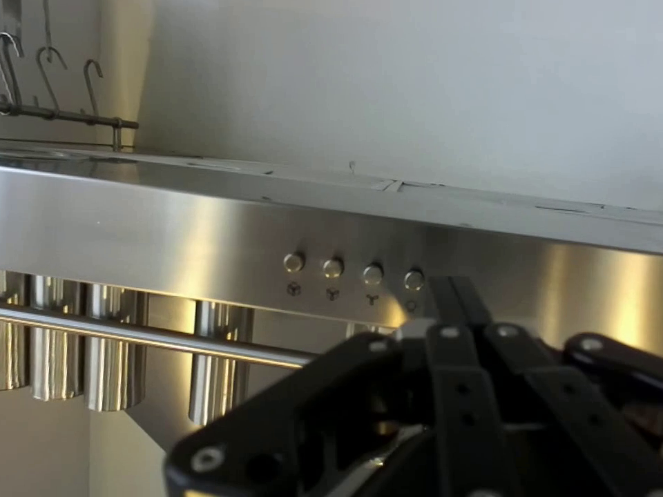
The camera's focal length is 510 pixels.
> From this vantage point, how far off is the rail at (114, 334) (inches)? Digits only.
10.3
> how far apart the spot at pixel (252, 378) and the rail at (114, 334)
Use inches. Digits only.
3.0
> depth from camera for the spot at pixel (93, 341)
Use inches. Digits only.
10.7
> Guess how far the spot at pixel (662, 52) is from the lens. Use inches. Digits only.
23.9
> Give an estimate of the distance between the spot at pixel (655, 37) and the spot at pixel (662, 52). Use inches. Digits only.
0.8
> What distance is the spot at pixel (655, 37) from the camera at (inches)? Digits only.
23.9
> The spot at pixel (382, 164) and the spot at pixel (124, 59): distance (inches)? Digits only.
14.9
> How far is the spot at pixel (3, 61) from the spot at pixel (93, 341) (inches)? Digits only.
13.4
